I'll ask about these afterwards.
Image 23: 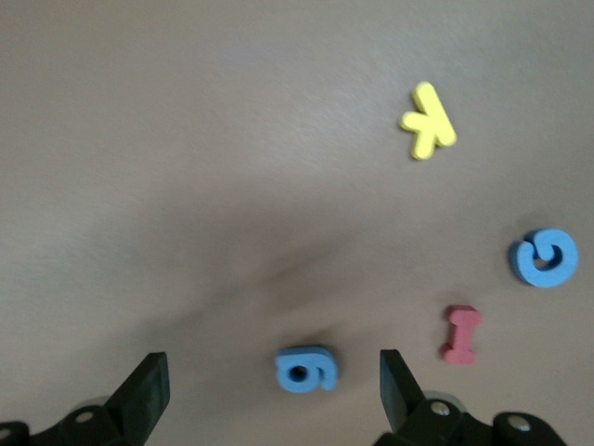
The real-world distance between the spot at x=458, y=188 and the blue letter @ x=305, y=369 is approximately 5.2 inches.
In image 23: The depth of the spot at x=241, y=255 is 7.8 inches.
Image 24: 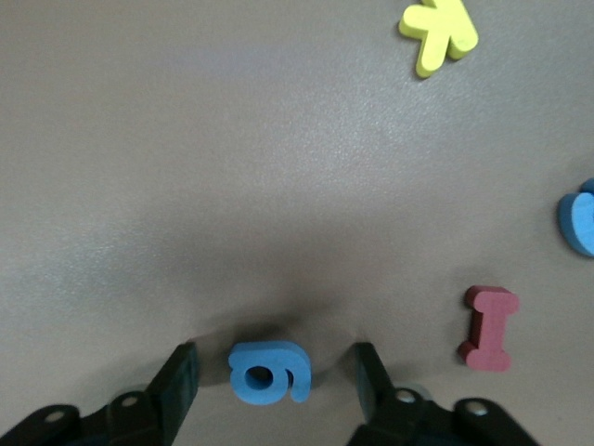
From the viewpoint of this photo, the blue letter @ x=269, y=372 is 5.9 inches away.
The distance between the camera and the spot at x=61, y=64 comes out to 5.6 inches.
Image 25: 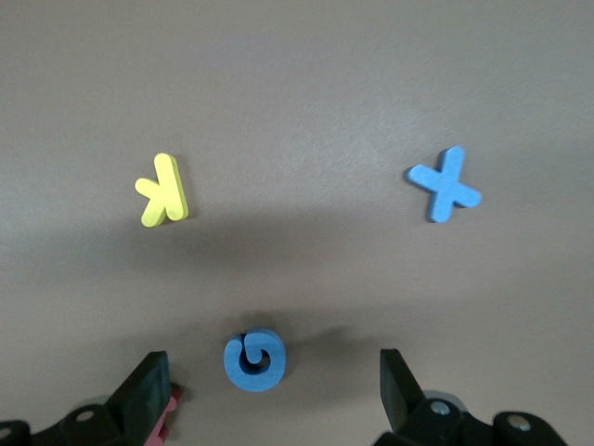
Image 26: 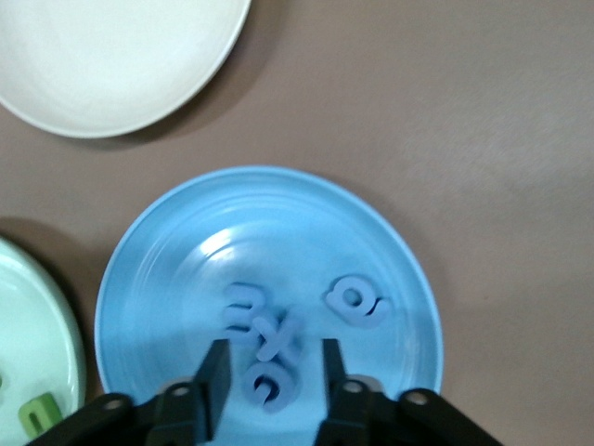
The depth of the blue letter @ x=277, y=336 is 8.2 inches.
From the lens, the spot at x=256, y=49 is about 8.5 inches away.
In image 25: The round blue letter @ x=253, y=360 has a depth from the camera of 7.2 inches.
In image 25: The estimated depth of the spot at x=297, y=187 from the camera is 7.1 inches.
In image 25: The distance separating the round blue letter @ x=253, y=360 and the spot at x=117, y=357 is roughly 2.9 inches.
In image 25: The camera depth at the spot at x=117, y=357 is 7.4 inches.
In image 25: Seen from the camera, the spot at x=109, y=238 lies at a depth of 7.2 inches.
